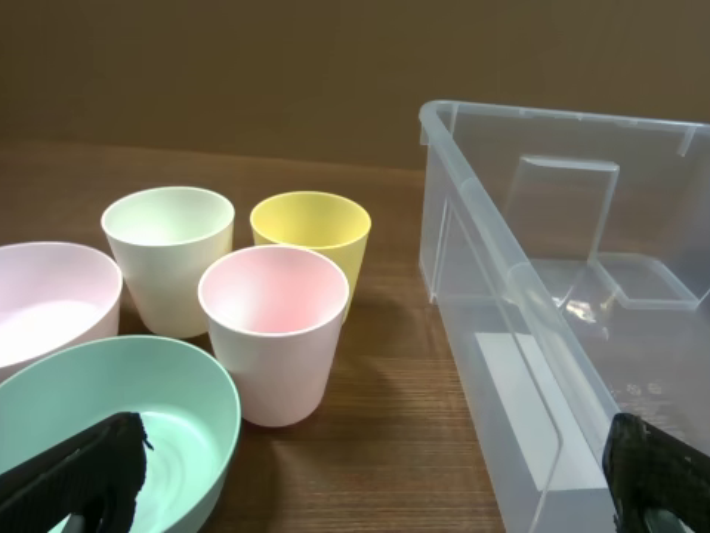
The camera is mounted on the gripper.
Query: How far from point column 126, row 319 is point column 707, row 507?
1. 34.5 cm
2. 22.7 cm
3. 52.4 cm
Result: 1
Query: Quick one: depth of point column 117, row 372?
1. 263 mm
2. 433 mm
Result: 1
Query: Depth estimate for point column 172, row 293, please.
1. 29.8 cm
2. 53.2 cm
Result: 1
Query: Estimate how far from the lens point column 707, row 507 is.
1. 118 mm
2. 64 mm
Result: 2
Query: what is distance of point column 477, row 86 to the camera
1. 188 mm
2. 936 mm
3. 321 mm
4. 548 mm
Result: 4
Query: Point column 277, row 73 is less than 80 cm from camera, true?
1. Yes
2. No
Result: 1
